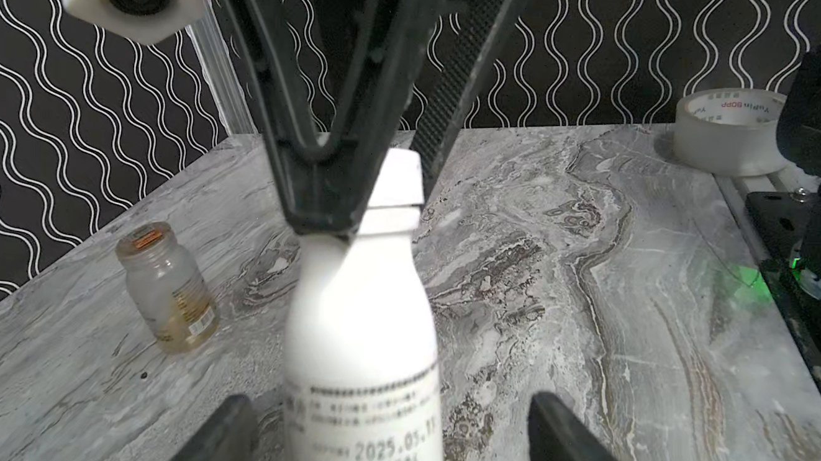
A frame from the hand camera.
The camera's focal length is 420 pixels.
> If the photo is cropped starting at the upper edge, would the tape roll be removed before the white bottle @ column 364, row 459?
yes
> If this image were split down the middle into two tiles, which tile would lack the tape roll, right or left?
left
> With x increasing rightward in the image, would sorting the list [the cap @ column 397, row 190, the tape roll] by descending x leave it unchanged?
no
